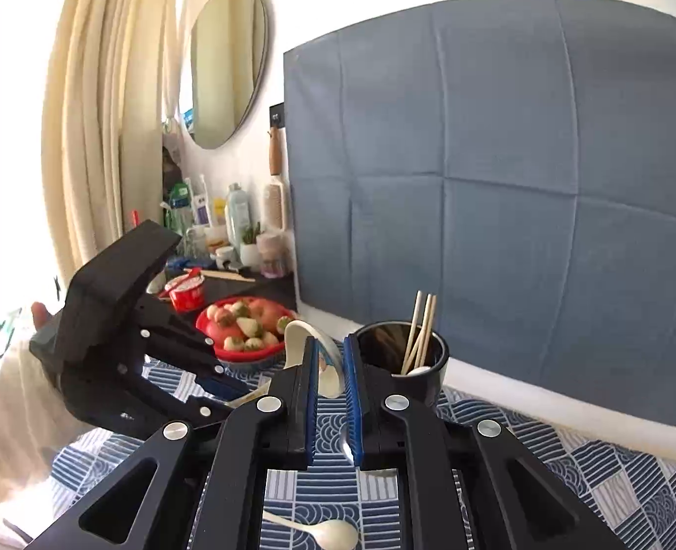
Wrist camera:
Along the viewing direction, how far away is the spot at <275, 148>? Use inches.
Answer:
26 inches.
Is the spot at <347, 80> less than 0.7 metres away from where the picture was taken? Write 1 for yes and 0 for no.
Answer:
1
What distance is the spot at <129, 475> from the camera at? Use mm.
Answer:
44 millimetres.
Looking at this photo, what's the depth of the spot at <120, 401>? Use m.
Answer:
0.13 metres.
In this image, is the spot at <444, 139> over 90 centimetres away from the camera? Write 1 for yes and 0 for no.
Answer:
0
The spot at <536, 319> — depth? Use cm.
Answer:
38 centimetres.
